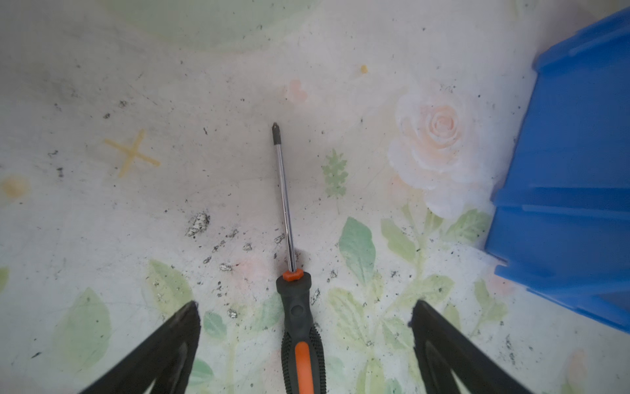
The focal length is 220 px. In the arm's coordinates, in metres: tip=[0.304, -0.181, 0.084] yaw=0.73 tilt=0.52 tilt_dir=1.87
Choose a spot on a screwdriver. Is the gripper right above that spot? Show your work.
Screwdriver: at (303, 349)
Spot straight below the gripper: (284, 267)
Gap right in the picture ≈ 0.010 m
Gap up in the picture ≈ -0.046 m
Picture right, in the arm's axes = (cos(yaw), sin(yaw)) = (cos(0.73), sin(0.73)) = (0.745, 0.667)
Picture up, in the arm's axes = (-sin(yaw), cos(yaw)) = (-0.667, 0.745)
Move = gap right · picture right + gap up · picture up = 0.010 · (0.745, 0.667) + (-0.046) · (-0.667, 0.745) = (0.038, -0.028) m
Goal = tip + move = (0.304, -0.181) + (0.038, -0.028) = (0.342, -0.209) m
Distance to move = √(0.038² + (-0.028)²) = 0.047 m
Lined up (within 0.02 m)? 0.047 ≥ 0.02, so no
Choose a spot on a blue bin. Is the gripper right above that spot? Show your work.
Blue bin: at (558, 234)
Spot straight below the gripper: (284, 267)
Gap right in the picture ≈ 0.194 m
Gap up in the picture ≈ 0.021 m
Picture right, in the arm's axes = (cos(yaw), sin(yaw)) = (cos(0.73), sin(0.73)) = (0.745, 0.667)
Picture up, in the arm's axes = (-sin(yaw), cos(yaw)) = (-0.667, 0.745)
Move = gap right · picture right + gap up · picture up = 0.194 · (0.745, 0.667) + 0.021 · (-0.667, 0.745) = (0.131, 0.145) m
Goal = tip + move = (0.304, -0.181) + (0.131, 0.145) = (0.435, -0.036) m
Distance to move = √(0.131² + 0.145²) = 0.195 m
Lined up (within 0.02 m)? 0.195 ≥ 0.02, so no
